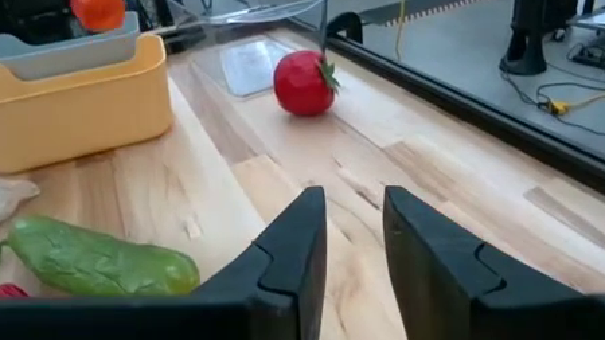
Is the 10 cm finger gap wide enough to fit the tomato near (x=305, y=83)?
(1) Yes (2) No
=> (1) Yes
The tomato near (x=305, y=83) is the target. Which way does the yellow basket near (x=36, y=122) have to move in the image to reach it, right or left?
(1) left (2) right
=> (2) right
